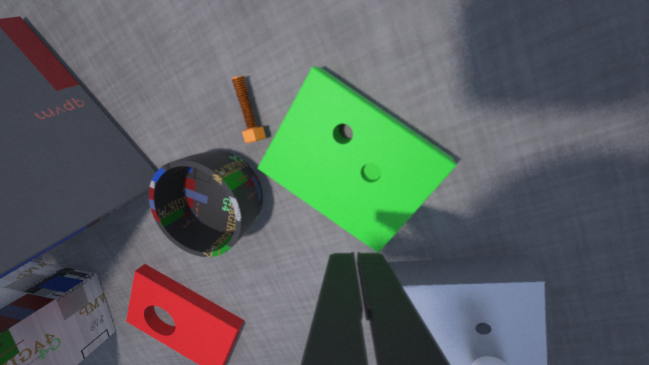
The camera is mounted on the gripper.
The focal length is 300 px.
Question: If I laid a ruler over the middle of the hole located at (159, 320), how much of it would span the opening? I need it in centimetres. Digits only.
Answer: 2.4

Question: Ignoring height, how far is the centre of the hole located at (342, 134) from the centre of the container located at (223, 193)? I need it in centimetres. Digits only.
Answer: 7.3

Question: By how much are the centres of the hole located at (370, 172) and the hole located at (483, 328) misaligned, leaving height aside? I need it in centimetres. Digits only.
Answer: 7.8

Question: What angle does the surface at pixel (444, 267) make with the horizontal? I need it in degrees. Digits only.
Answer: 90

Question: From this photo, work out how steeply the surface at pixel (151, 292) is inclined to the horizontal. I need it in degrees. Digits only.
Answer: 0

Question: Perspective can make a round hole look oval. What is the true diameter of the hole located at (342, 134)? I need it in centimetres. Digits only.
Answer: 0.8

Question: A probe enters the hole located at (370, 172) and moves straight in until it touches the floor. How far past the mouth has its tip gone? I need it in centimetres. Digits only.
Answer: 0.4

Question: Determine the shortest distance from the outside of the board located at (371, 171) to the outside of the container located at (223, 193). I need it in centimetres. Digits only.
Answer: 0.8

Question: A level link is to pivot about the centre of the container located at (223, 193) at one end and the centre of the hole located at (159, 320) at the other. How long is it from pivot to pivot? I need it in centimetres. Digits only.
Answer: 10.6

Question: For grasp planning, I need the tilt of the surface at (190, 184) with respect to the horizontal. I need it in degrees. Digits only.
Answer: 0

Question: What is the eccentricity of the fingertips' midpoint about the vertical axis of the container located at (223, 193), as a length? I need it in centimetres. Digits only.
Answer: 7.6

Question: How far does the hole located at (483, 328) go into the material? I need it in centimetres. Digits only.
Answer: 0.6

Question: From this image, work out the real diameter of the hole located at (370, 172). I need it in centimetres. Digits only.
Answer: 0.8

